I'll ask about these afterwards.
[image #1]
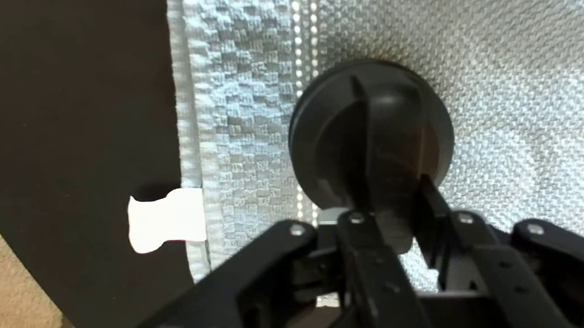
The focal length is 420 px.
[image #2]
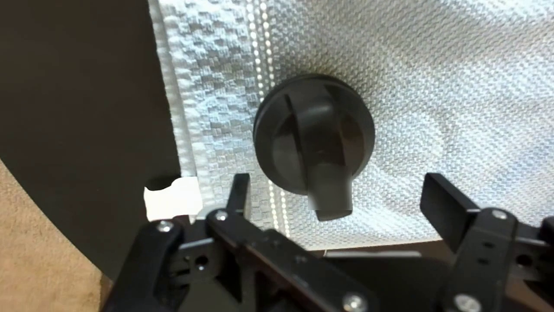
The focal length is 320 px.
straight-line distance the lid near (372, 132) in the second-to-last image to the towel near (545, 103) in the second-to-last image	12 cm.
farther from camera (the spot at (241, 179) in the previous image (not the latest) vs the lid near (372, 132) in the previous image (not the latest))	The spot at (241, 179) in the previous image (not the latest).
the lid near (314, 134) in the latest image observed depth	17 cm.
